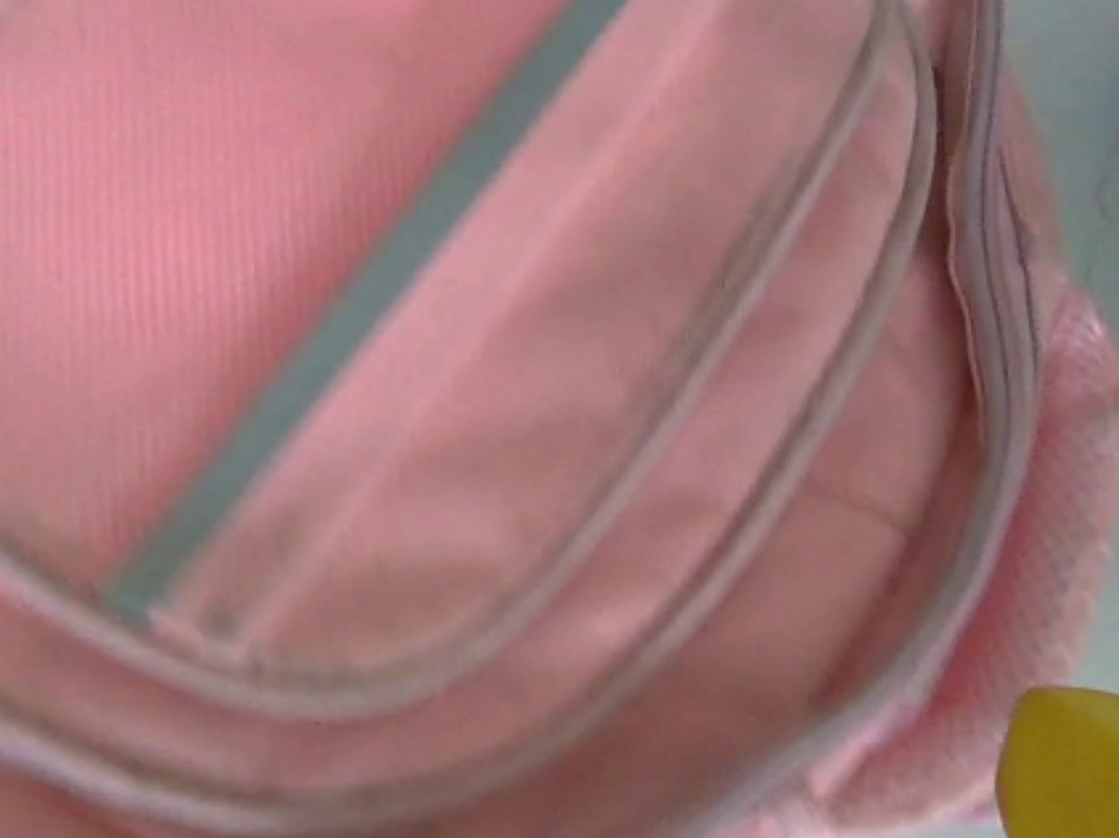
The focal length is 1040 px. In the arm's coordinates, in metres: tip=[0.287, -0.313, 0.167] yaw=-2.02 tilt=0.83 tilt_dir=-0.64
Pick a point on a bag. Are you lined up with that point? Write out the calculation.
Bag: pixel (379, 257)
Going straight down, the gripper lands at: (369, 749)
Offset right in the image: about -0.002 m
Offset up in the image: about 0.081 m
Image right, in the arm's axes = (cos(yaw), sin(yaw)) = (cos(-2.02), sin(-2.02)) = (-0.434, -0.901)
Image up, in the arm's axes = (-sin(yaw), cos(yaw)) = (0.901, -0.434)
Move = offset right * image right + offset up * image up = -0.002 * (-0.434, -0.901) + 0.081 * (0.901, -0.434) = (0.074, -0.033) m
Goal = tip + move = (0.287, -0.313) + (0.074, -0.033) = (0.361, -0.346) m
Distance to move = sqrt(0.074^2 + (-0.033)^2) = 0.081 m
Lined up (within 0.02 m)? 0.081 >= 0.02, so no
